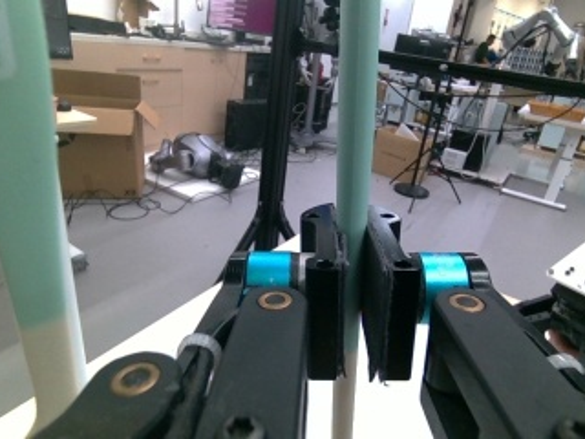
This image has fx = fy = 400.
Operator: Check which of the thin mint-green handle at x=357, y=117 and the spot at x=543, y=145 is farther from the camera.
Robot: spot at x=543, y=145
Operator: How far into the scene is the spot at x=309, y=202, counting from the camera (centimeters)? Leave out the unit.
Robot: 271.0
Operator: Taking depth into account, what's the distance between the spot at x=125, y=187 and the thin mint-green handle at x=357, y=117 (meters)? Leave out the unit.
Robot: 2.487
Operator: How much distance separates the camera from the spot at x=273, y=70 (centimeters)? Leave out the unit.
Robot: 147.0
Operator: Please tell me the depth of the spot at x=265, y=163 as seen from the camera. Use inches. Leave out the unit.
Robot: 62.8
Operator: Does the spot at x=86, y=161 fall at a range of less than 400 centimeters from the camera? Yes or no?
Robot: Yes
